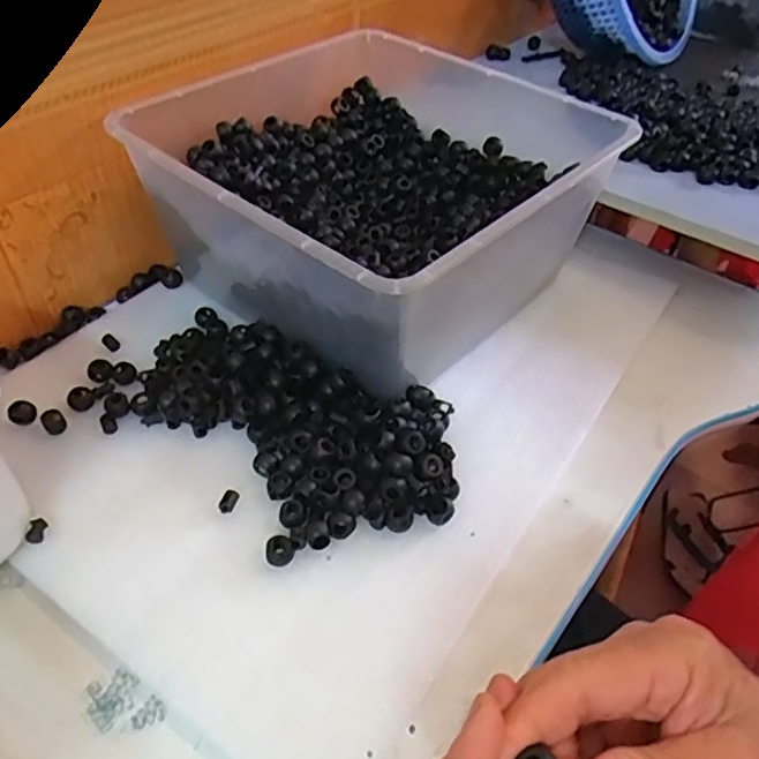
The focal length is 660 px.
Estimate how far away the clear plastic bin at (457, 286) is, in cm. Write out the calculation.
Edge pixels: (111, 114), (482, 343)
Real size ≈ 36.2 cm
Size in the image = sqrt((482 - 111)^2 + (343 - 114)^2) = 436 px
Depth = focal length * real size / size in the image = 660 * 36.2 / 436 = 54.8 cm
